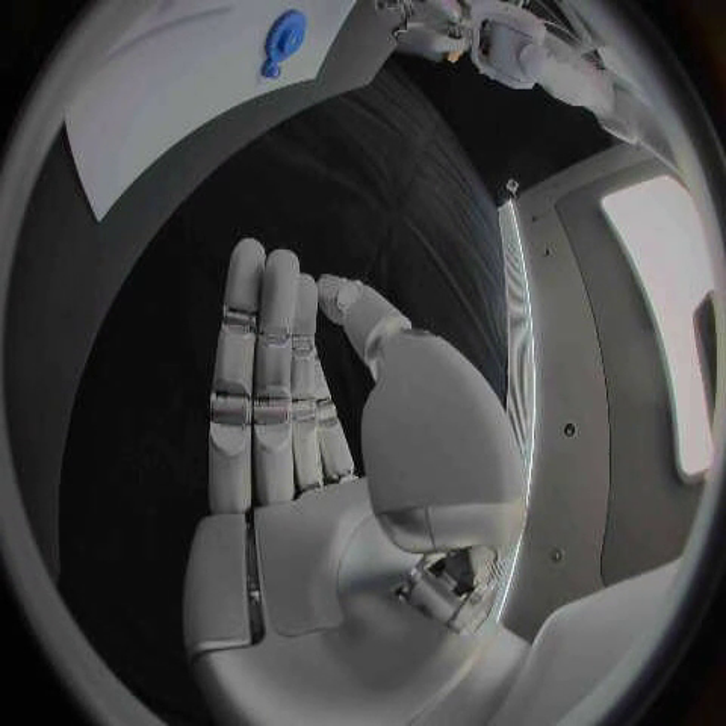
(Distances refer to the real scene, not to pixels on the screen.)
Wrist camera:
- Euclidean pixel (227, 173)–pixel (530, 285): 2305 mm
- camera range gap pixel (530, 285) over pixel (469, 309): 358 mm
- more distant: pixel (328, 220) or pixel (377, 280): pixel (377, 280)
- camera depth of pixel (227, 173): 443 mm
